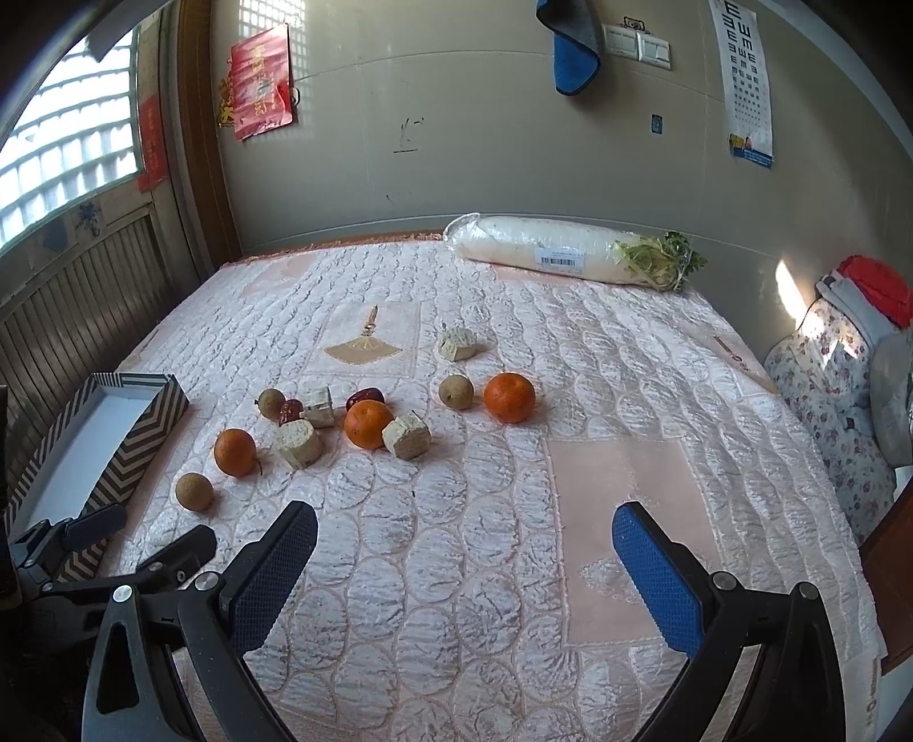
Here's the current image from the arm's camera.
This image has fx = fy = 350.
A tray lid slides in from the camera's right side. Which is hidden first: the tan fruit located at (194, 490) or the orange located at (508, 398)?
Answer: the orange
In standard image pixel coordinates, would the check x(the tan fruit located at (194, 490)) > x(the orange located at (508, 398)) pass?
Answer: no
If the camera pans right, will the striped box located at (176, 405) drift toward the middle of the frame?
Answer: no
